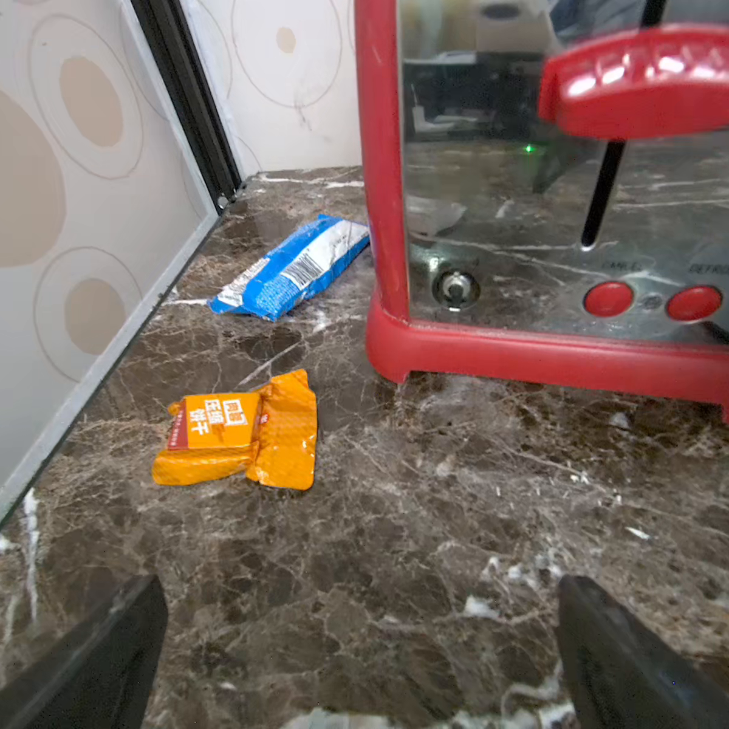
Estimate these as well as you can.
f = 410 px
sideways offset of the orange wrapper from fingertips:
Left 2.3 inches
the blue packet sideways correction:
Left 1.6 inches
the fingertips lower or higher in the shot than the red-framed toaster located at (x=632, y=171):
Lower
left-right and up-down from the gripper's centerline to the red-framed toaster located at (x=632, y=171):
Right 3.3 inches, up 3.2 inches
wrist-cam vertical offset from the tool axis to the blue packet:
Up 0.7 inches
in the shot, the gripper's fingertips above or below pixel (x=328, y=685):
Above
